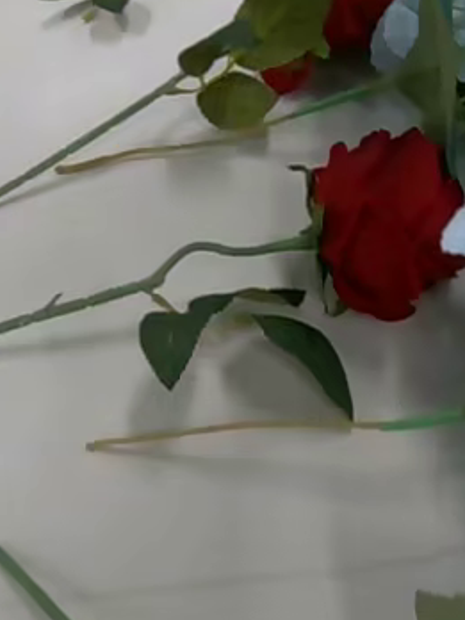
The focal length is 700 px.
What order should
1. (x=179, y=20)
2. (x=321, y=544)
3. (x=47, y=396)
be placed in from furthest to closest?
1. (x=179, y=20)
2. (x=47, y=396)
3. (x=321, y=544)

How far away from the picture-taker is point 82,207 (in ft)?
1.419

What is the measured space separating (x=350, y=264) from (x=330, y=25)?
0.548 feet

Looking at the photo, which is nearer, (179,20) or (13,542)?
(13,542)

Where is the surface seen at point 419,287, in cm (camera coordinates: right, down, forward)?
(7.7, -0.8, 30.3)

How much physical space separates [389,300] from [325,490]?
0.085m

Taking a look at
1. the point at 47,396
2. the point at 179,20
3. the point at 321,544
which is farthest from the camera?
the point at 179,20

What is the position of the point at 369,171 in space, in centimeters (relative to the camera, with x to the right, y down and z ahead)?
(5.5, -5.5, 30.1)

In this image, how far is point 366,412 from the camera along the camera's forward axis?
12.08 inches

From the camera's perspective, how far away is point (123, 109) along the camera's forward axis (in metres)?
0.475

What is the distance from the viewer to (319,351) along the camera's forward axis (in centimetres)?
31.5

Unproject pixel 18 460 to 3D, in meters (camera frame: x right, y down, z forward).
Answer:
(-0.107, 0.075, 0.339)

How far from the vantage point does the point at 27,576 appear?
299 mm

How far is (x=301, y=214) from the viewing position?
0.381 metres

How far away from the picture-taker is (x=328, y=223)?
0.991 ft

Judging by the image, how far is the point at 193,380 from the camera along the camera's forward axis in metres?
0.339

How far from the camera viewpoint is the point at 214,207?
401 millimetres

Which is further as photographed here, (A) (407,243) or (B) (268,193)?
(B) (268,193)

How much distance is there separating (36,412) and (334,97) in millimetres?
243

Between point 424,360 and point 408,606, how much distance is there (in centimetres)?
10.7

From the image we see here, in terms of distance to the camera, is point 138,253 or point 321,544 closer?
point 321,544

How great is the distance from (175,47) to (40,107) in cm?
10.2
